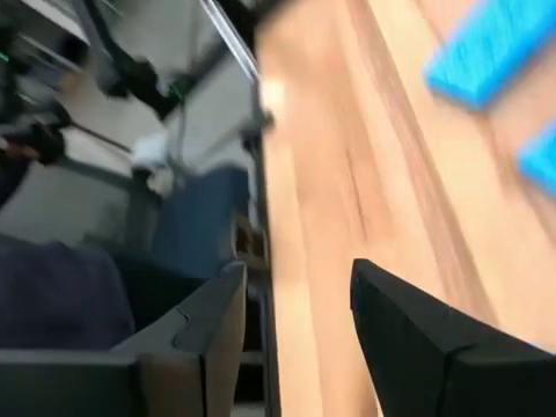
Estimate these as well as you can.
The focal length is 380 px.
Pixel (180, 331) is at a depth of 6.3 cm.
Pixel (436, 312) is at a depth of 7.4 cm.
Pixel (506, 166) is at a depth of 26.0 cm.
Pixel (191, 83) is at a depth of 72.4 cm.
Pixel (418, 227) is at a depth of 28.8 cm.
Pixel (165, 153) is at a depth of 106.0 cm.
